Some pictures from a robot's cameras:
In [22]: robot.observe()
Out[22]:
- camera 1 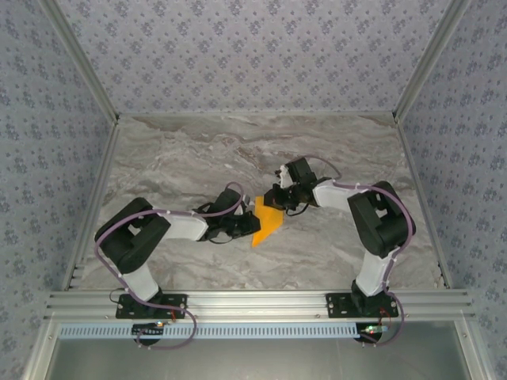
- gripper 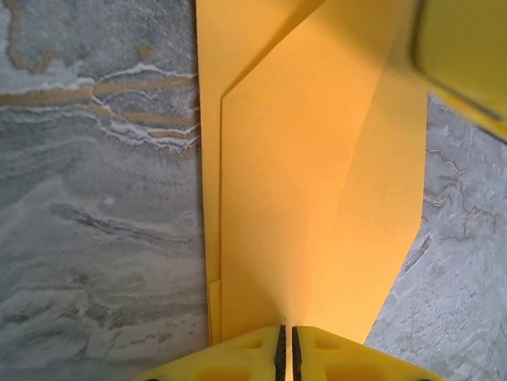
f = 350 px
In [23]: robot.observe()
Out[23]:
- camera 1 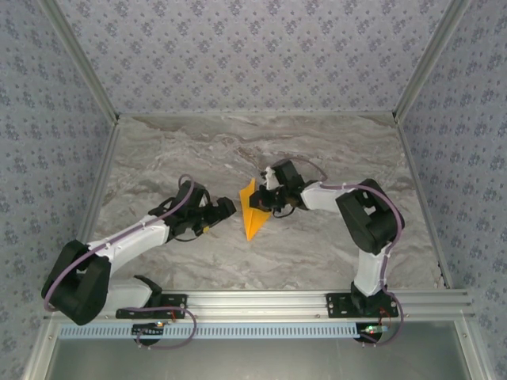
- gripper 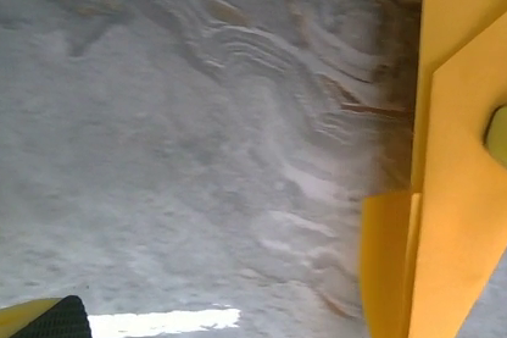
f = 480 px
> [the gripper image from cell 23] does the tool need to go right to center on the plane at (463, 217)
Yes.
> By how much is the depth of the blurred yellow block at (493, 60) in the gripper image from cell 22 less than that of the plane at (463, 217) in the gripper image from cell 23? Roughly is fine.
10 cm.
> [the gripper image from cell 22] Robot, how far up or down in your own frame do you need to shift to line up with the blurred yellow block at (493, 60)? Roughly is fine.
Up 7 cm.
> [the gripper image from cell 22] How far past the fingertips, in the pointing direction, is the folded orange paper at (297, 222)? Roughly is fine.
Roughly 2 cm.
